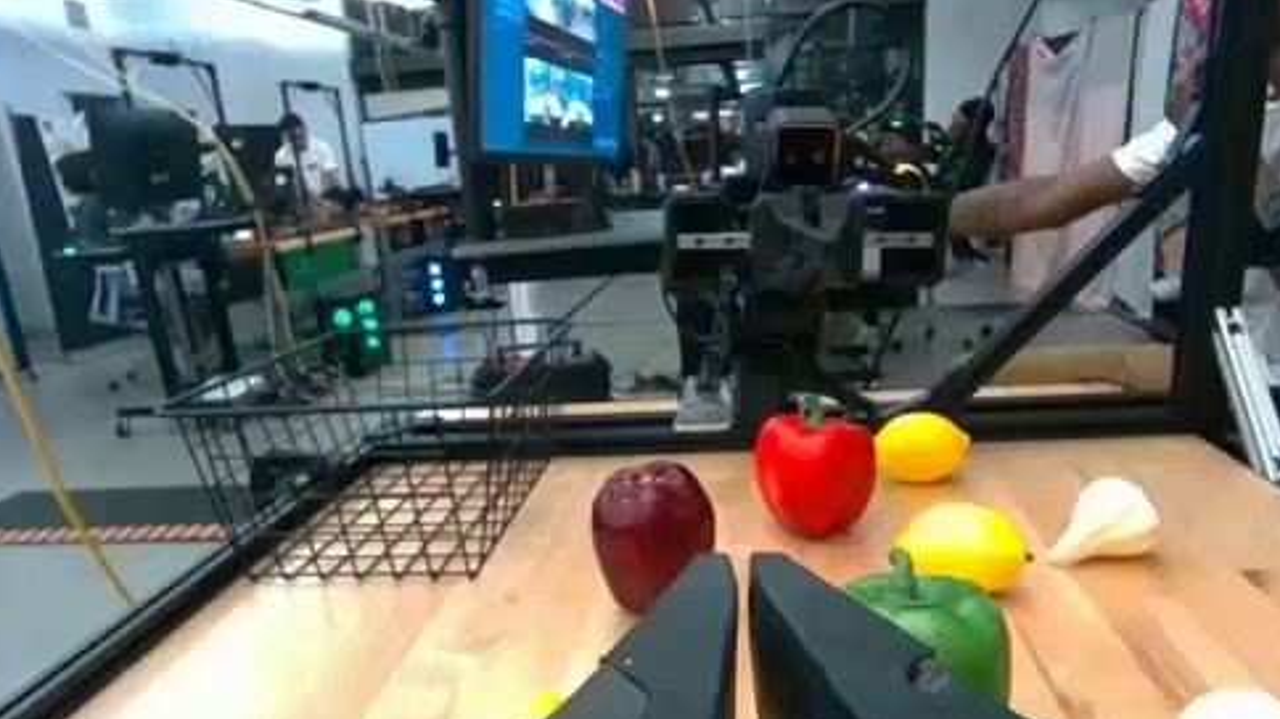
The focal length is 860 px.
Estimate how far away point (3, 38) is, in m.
4.864
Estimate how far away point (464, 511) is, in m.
0.661
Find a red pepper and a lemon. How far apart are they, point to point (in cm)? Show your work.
Red pepper: pixel (818, 477), depth ~ 54.7 cm
Lemon: pixel (924, 445), depth ~ 64.0 cm
Gap in the image plane ~ 9.9 cm
Depth gap = 64.0 - 54.7 = 9.3 cm
Distance = sqrt(gap in the image plane**2 + depth gap**2) = sqrt(9.9**2 + 9.3**2) = 13.6 cm
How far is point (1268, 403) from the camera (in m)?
0.652
